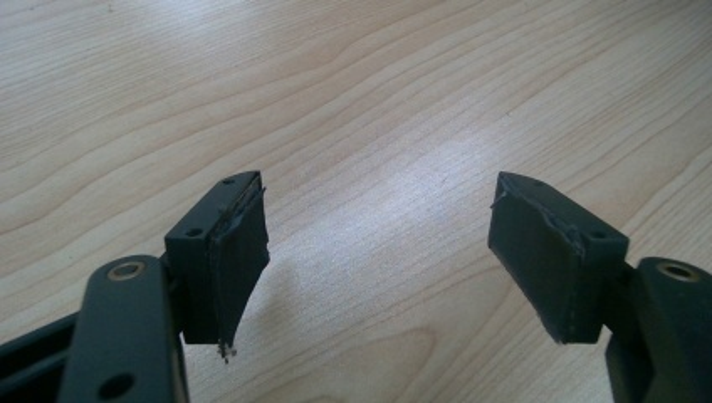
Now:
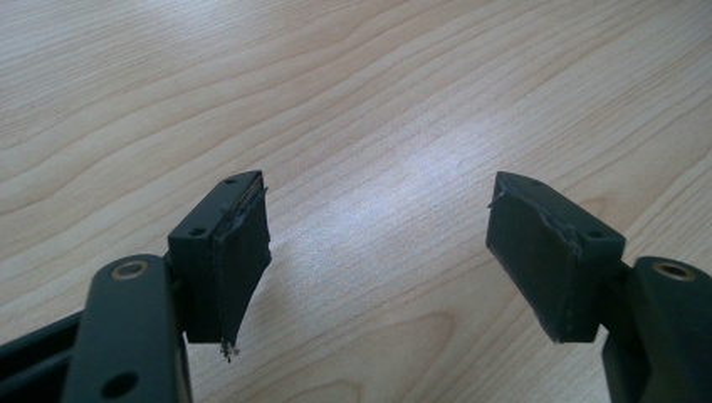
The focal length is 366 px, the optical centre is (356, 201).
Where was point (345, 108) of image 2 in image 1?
[331, 128]
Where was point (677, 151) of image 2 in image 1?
[656, 167]
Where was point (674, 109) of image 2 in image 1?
[653, 125]
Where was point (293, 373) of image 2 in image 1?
[277, 389]
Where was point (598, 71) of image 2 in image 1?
[579, 88]
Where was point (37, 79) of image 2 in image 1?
[36, 103]
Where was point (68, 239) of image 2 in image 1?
[61, 258]
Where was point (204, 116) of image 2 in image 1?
[195, 137]
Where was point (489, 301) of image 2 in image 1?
[470, 316]
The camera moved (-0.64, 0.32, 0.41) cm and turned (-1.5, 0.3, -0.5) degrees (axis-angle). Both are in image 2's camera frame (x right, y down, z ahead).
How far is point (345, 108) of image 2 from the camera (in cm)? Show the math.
Same point in image 1: (331, 128)
Lens distortion: small
Without the rotation = (331, 128) rotated by (1.5, -0.3, 0.5) degrees = (330, 118)
Shift in x = 330 − 345 = -15 px
Pixels from centre = 330 − 356 = -26 px
Depth = (focal length × move right − pixels from centre × move ahead) / shift = (366 × (-0.64) − (-26) × 0.41) / (-15) = (-234.24 − (-10.66)) / (-15) = -223.58 / (-15) = 14.9 cm
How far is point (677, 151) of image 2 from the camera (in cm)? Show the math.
Same point in image 1: (656, 167)
Lens distortion: small
Without the rotation = (656, 167) rotated by (1.5, -0.3, 0.5) degrees = (654, 160)
Shift in x = 654 − 677 = -23 px
Pixels from centre = 654 − 356 = 298 px
Depth = (focal length × move right − pixels from centre × move ahead) / shift = (366 × (-0.64) − 298 × 0.41) / (-23) = (-234.24 − 122.18) / (-23) = -356.42 / (-23) = 15.5 cm
